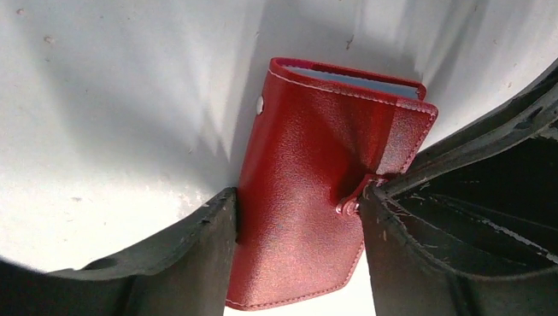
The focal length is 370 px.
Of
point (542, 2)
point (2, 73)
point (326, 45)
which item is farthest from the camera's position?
point (542, 2)

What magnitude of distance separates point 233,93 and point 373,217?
6.3 cm

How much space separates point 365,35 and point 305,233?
0.275 ft

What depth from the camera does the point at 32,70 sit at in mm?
104

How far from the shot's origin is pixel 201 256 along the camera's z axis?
0.298 ft

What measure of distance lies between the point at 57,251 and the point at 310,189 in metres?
0.096

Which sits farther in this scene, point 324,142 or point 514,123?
point 324,142

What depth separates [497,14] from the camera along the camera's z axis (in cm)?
14.9

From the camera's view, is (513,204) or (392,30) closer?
(513,204)

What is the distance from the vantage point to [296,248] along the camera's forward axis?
160 mm

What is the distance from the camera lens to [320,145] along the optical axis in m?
0.135

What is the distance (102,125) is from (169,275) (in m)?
0.068

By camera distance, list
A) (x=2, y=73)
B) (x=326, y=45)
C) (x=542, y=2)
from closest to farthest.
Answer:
1. (x=2, y=73)
2. (x=326, y=45)
3. (x=542, y=2)

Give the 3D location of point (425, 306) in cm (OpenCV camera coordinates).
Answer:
(2.7, 2.8, 6.7)

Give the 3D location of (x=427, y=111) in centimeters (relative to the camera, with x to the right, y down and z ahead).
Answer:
(5.9, -1.8, 14.2)

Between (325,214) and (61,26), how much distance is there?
0.364 ft

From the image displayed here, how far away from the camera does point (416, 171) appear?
0.454 feet

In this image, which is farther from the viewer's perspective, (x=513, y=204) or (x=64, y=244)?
(x=64, y=244)

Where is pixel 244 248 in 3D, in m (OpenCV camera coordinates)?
(-0.014, 0.037, 0.154)

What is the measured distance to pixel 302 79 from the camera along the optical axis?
0.395 feet

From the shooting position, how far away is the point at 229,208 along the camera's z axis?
124 mm

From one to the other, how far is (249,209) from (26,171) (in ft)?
0.242

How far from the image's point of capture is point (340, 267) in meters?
0.178
